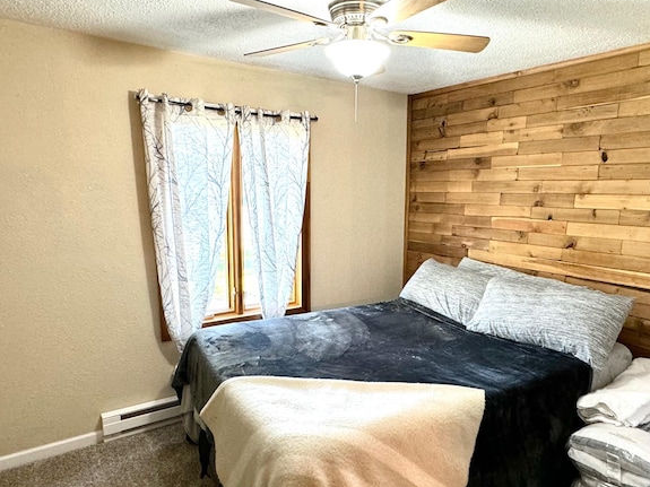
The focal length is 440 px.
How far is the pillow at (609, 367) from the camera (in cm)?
224.7
